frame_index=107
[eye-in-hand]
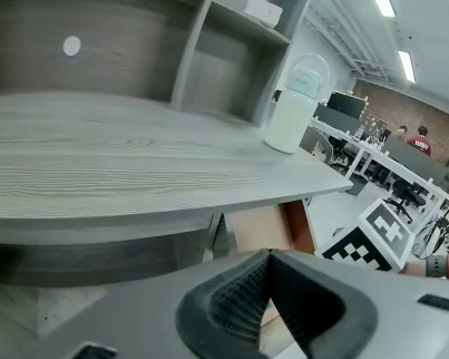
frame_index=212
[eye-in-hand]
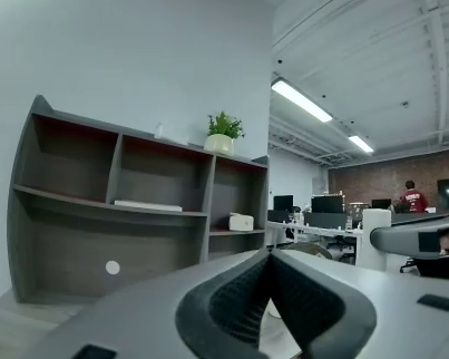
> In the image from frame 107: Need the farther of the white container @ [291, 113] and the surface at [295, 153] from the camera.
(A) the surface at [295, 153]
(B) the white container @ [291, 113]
A
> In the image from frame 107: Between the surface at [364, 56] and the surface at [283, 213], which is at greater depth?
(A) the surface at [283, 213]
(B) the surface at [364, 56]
B
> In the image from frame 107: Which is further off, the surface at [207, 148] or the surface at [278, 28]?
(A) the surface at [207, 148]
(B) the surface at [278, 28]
B
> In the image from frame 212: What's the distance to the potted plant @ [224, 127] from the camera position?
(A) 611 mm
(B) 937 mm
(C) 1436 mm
A
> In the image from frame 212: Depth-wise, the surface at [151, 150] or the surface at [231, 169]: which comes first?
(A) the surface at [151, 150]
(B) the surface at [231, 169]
A
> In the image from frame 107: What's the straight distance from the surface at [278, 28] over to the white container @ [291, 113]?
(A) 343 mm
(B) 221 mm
A
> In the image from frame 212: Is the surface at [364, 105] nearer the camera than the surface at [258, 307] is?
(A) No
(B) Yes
A
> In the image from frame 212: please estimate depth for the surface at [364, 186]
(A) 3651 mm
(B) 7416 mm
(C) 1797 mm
A
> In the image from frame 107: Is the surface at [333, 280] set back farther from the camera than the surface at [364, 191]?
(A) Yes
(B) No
B
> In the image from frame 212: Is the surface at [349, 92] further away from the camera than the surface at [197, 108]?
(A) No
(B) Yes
B
